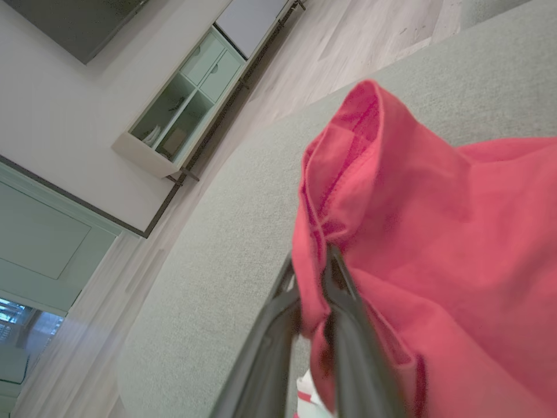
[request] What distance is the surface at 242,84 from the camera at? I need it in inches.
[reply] Approx. 99.7 inches
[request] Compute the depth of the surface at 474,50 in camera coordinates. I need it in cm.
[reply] Approx. 20.9 centimetres
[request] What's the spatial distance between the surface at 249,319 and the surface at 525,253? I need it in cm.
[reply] Approx. 19.1 centimetres
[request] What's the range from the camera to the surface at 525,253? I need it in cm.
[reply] Approx. 8.8 centimetres
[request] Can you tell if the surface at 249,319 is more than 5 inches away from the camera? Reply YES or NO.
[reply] YES
